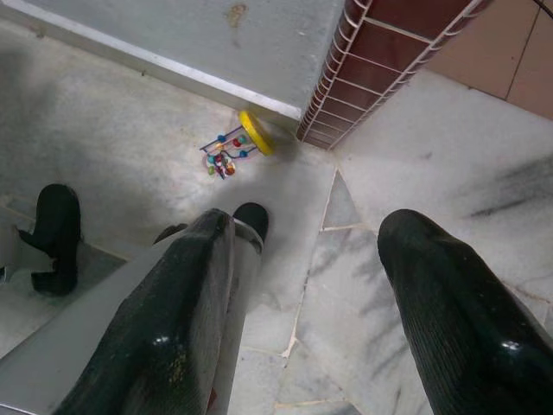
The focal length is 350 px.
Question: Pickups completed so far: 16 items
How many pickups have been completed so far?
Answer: 16 items

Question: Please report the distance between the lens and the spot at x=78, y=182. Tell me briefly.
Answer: I'd say 64.2 centimeters.

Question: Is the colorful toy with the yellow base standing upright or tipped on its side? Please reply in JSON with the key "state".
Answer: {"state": "tipped on its side"}

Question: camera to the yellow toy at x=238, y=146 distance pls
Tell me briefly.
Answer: Approximately 65.2 centimeters.

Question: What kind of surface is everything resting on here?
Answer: A pale marble-like stone floor

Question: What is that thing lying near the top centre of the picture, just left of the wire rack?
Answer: A colorful bead toy

